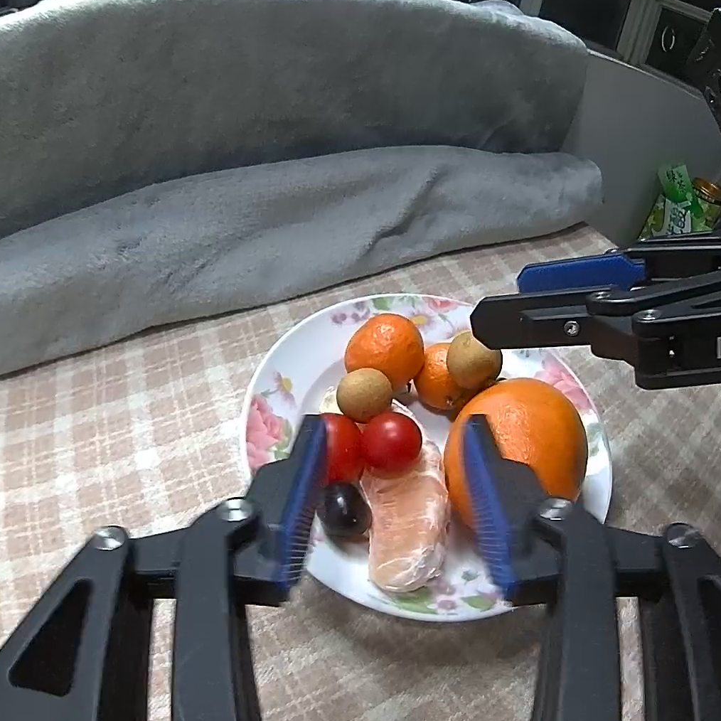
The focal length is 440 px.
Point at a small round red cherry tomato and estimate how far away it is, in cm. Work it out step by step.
Pixel: (394, 439)
Opposite edges: (362, 442), (422, 442)
Size in pixels = 422 - 362 = 60 px
Actual size ≈ 2.4 cm
Distance = focal length * actual size / size in pixels = 440 * 2.4 / 60 = 17.6 cm
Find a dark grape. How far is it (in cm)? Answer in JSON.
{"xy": [346, 517], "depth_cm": 15.4}
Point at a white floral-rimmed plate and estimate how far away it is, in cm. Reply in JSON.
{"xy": [291, 382], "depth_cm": 21.1}
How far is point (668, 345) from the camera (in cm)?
9.4
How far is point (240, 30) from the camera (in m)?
0.210
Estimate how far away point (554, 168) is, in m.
0.407
